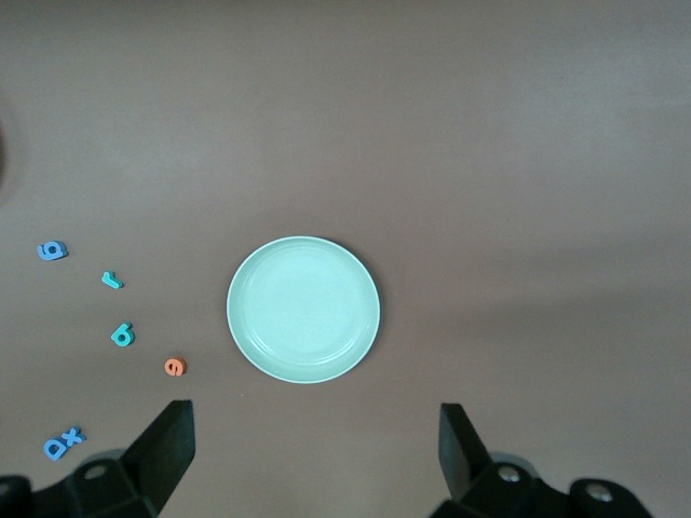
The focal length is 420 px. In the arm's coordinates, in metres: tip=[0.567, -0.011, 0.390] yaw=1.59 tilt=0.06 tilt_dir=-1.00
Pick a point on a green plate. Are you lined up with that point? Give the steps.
Green plate: pixel (303, 309)
Going straight down, the gripper lands at: (352, 264)
Offset right in the image ≈ -0.067 m
Offset up in the image ≈ -0.064 m
Image right, in the arm's axes = (cos(yaw), sin(yaw)) = (cos(1.59), sin(1.59)) = (-0.019, 1.000)
Image up, in the arm's axes = (-sin(yaw), cos(yaw)) = (-1.000, -0.019)
Move = offset right × image right + offset up × image up = -0.067 × (-0.019, 1.000) + (-0.064) × (-1.000, -0.019) = (0.065, -0.066) m
Target = tip + move = (0.567, -0.011) + (0.065, -0.066) = (0.632, -0.077) m
Distance to move = √(0.065² + (-0.066)²) = 0.093 m
Lined up (within 0.02 m)? 0.093 ≥ 0.02, so no
